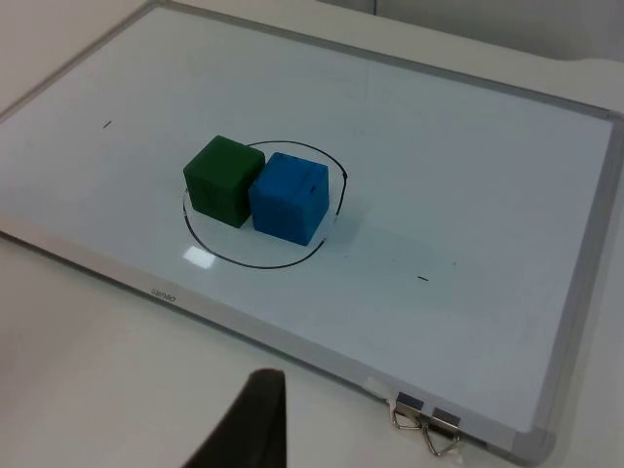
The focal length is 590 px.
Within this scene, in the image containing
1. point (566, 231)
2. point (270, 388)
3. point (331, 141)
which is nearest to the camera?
point (270, 388)

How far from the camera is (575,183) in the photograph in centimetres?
53.6

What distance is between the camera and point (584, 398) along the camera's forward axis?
408 millimetres

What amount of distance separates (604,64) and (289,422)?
0.540 m

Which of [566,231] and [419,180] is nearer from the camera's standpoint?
[566,231]

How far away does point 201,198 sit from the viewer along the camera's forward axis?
19.51 inches

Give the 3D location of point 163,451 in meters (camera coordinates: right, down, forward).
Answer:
(-0.096, 0.131, 0.389)

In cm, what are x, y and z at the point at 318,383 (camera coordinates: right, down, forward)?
(0.5, 9.3, 41.8)

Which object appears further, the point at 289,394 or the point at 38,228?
the point at 38,228

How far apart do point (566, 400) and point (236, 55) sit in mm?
499

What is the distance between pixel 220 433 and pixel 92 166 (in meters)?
0.524

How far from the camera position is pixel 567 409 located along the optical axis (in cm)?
40.2

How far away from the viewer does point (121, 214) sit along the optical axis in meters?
0.523

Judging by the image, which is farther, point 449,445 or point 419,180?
point 419,180

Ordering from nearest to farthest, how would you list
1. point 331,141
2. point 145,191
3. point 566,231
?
1. point 566,231
2. point 145,191
3. point 331,141

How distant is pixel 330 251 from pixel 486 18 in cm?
41.6

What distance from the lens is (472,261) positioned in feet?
1.574

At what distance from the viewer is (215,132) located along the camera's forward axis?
59.4 cm

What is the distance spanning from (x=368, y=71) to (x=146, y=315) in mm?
368

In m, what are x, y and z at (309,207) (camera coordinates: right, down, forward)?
(-0.001, -0.034, 0.465)

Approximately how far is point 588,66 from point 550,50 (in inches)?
2.66

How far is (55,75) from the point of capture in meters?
0.667

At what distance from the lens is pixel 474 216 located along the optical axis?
511 millimetres
